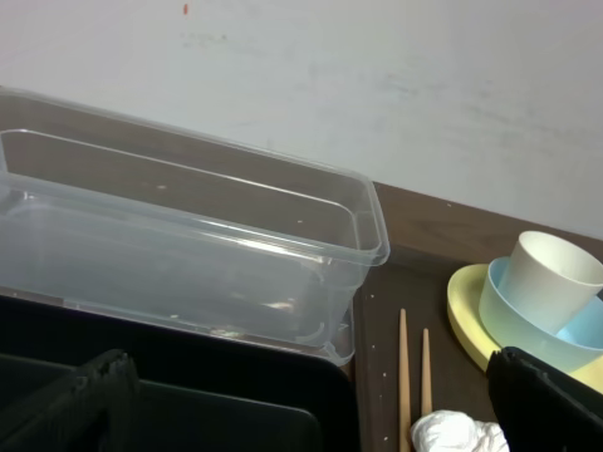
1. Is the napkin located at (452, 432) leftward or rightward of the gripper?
right
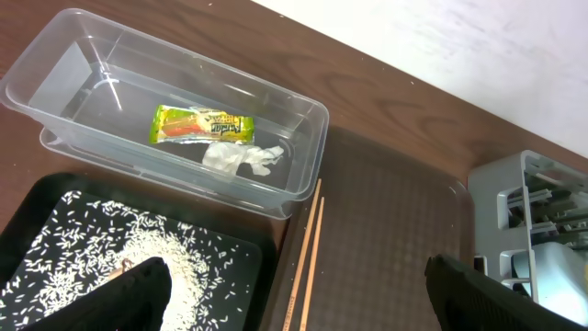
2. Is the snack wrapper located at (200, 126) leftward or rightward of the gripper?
left
